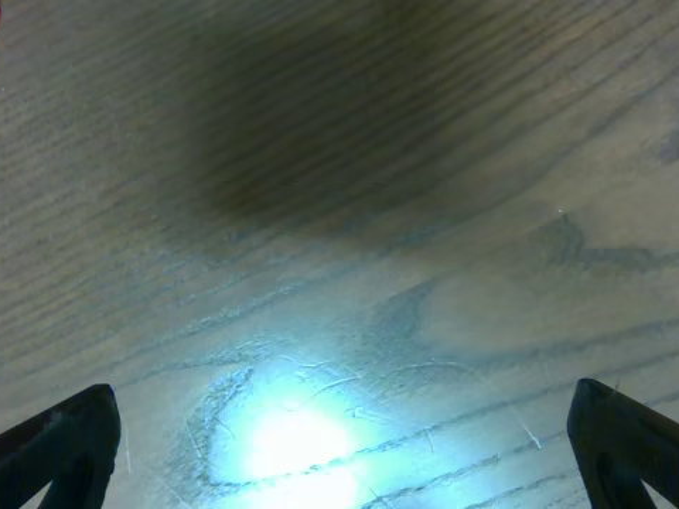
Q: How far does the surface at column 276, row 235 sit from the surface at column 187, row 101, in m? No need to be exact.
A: 0.06 m
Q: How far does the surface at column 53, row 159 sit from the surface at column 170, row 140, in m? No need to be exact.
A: 0.05 m
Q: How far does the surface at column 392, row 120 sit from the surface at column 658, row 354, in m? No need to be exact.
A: 0.14 m
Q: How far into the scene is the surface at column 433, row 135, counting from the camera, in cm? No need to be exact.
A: 17 cm from the camera.
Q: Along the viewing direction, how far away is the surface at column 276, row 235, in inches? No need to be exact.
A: Maybe 7 in.
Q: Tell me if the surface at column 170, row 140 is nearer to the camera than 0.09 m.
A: nope
